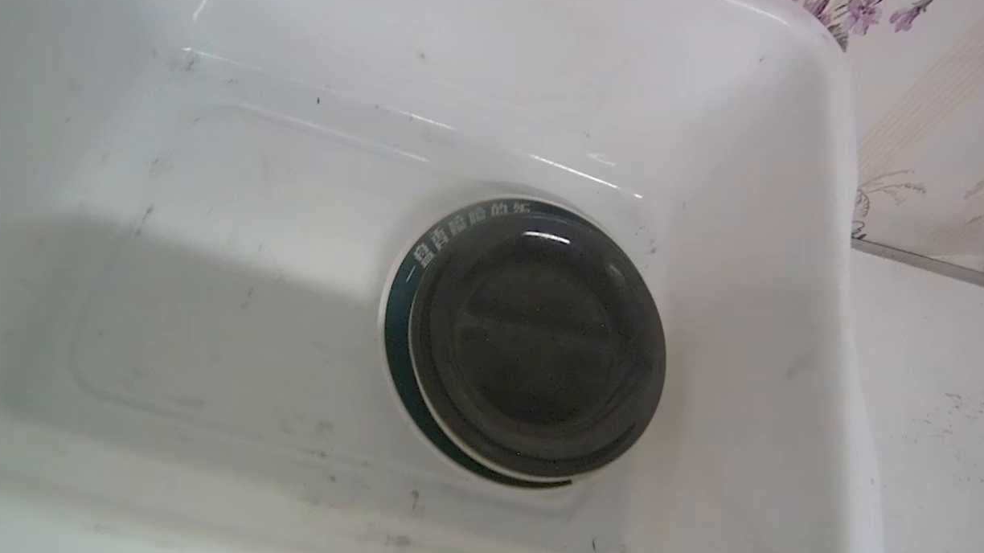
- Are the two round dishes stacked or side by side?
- Stacked
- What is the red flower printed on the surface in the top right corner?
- The flowers printed there are purple, not red.
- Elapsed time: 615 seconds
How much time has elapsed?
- 615 seconds
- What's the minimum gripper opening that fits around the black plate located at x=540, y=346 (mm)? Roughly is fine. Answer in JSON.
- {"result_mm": 163}
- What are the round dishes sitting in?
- A white plastic tub
